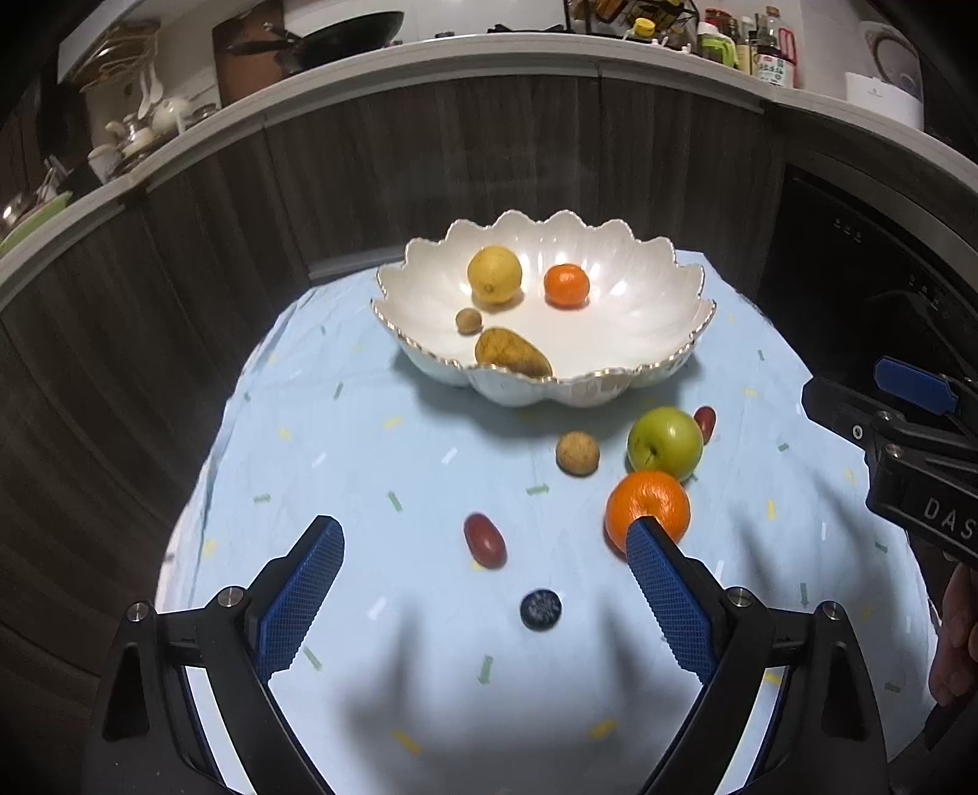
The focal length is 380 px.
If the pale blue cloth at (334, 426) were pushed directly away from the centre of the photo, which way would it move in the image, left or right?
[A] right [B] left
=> [B] left
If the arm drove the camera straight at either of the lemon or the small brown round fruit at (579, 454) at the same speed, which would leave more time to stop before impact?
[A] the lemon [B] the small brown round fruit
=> [A] the lemon
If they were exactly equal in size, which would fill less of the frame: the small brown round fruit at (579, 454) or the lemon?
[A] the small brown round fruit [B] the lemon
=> [B] the lemon
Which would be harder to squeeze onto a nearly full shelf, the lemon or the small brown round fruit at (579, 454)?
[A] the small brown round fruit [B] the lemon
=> [B] the lemon
